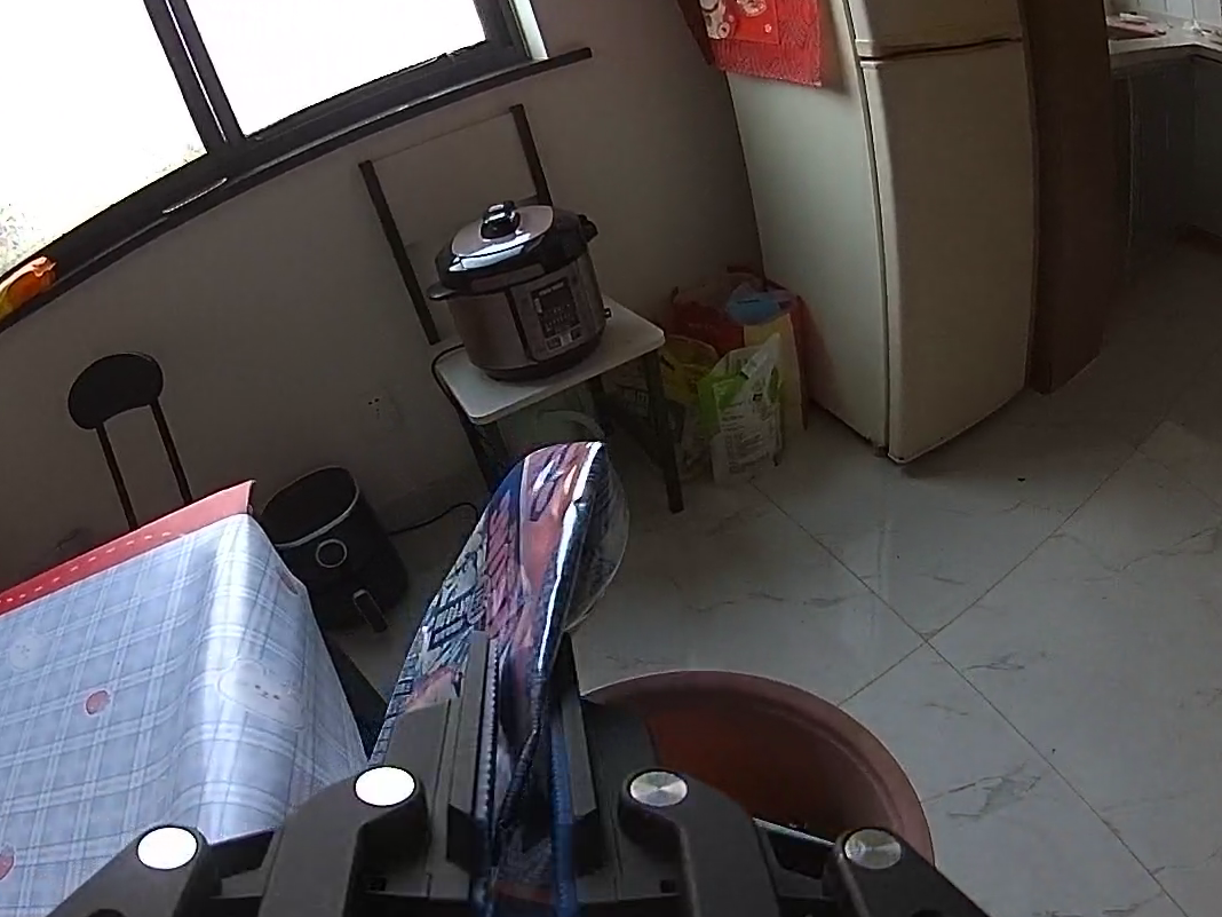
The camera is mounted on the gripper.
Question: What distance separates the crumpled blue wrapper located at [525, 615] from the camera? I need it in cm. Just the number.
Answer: 11.7

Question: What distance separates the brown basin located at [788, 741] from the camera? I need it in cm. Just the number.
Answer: 34.9

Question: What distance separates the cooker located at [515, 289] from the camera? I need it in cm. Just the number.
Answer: 113.7

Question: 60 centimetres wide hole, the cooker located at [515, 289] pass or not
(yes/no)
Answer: yes

